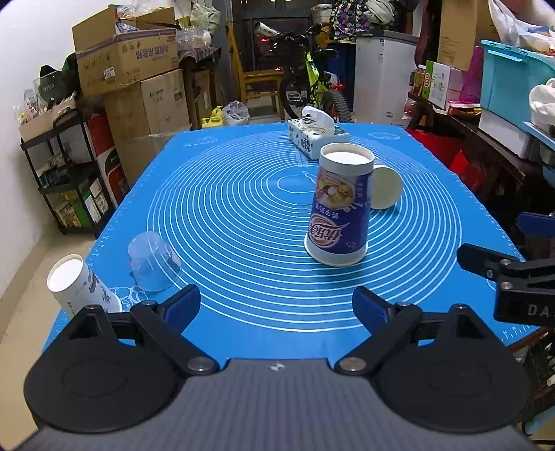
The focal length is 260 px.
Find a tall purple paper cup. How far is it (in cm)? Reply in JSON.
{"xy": [338, 208], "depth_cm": 25.3}
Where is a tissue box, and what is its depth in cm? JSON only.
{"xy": [314, 134], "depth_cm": 48.1}
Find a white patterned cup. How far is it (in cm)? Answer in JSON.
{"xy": [78, 288], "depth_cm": 18.5}
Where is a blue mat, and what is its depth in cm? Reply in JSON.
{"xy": [243, 215], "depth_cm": 37.4}
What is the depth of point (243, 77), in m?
1.83
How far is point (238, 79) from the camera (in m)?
1.86
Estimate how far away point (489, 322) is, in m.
0.21
